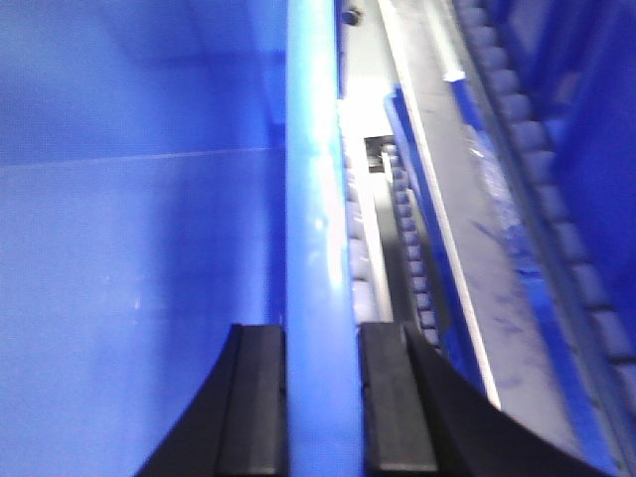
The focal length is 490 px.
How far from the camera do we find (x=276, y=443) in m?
0.08

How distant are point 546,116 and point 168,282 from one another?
34.2 centimetres

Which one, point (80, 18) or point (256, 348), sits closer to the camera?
point (256, 348)

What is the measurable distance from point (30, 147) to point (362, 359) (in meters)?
0.30

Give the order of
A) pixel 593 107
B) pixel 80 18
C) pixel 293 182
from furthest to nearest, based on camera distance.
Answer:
1. pixel 593 107
2. pixel 80 18
3. pixel 293 182

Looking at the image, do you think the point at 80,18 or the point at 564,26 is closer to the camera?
the point at 80,18

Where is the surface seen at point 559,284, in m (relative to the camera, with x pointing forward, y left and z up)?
(0.362, -0.178, -0.044)

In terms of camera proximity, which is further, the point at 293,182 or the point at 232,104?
the point at 232,104

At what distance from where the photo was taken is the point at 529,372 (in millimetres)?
279

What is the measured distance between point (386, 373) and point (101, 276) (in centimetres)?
21.7

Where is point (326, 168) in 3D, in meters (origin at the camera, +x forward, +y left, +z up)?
(0.130, -0.003, 0.015)

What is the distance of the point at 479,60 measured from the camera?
0.51 metres

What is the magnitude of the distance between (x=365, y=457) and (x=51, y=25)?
0.803ft

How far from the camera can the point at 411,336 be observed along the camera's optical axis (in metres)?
0.10

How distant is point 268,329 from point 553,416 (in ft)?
0.73

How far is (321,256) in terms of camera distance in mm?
117

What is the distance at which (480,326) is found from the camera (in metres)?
0.30

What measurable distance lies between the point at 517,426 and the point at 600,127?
30.7cm

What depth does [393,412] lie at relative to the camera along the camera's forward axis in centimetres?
8.6

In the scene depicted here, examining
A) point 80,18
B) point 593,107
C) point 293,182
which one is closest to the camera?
point 293,182

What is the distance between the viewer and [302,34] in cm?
16.1

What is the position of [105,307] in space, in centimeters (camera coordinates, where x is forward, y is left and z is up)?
(25.8, 10.9, -4.3)

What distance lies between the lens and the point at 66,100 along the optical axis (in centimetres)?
29.6
